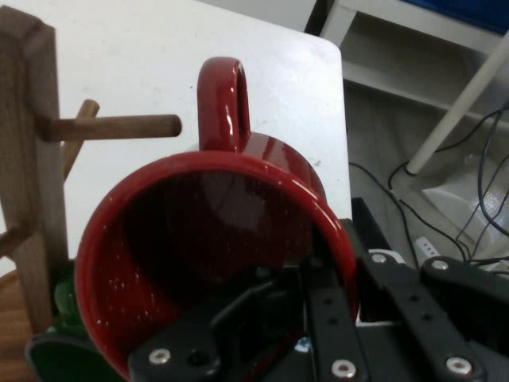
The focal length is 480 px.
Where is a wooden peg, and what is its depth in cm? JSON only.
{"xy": [120, 126], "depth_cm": 19.4}
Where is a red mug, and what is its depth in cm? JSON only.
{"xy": [215, 239], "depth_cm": 22.5}
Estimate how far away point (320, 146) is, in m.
0.633
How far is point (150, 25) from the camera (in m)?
0.685
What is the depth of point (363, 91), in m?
1.632
